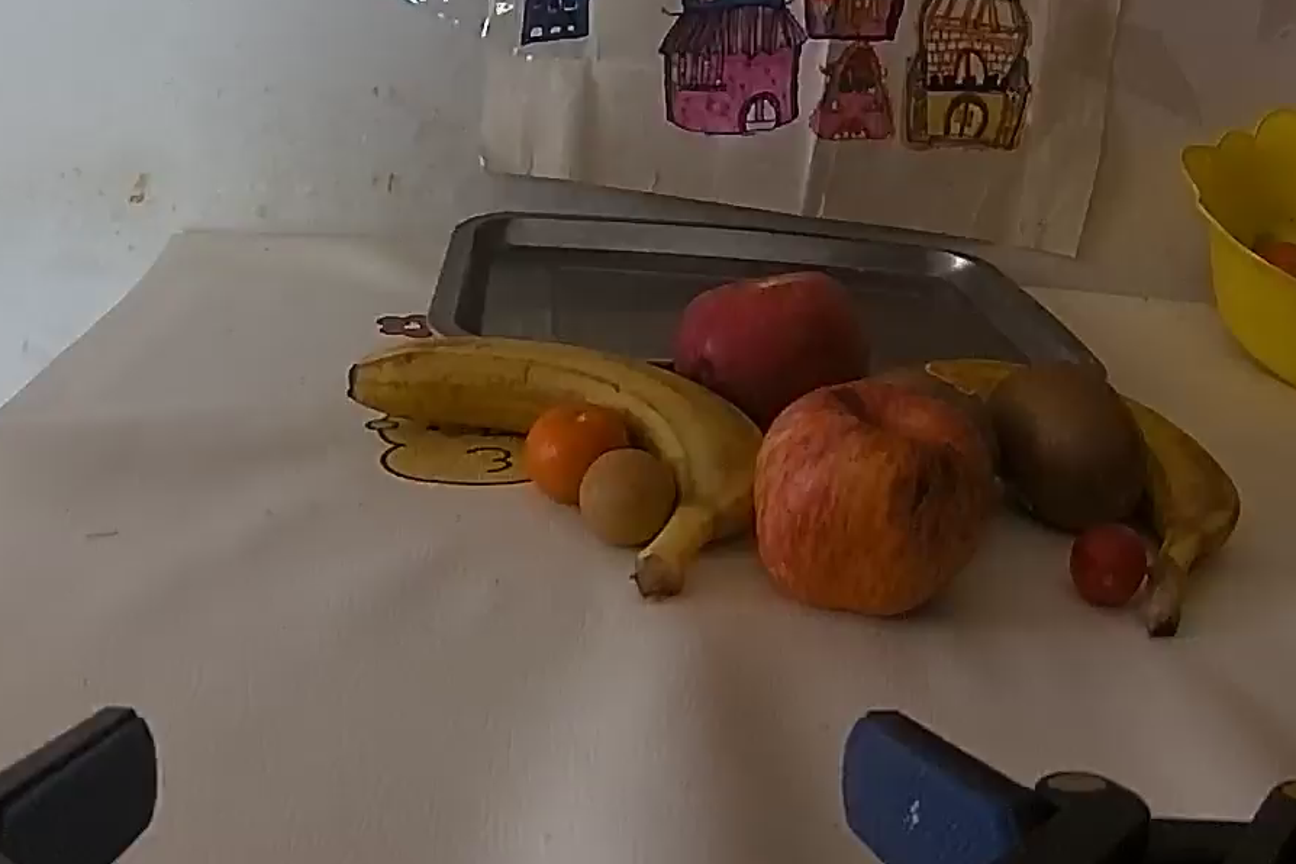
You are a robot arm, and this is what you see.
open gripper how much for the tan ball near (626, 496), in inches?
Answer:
1.1 inches
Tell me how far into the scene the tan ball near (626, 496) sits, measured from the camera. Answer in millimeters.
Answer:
305 millimeters
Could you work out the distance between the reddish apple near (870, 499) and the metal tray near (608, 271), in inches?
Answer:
13.0 inches
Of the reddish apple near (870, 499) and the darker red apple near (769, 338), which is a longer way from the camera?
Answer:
the darker red apple
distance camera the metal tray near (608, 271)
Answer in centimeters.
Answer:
56.5 centimeters
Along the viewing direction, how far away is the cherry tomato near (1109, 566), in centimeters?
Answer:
28.3 centimeters
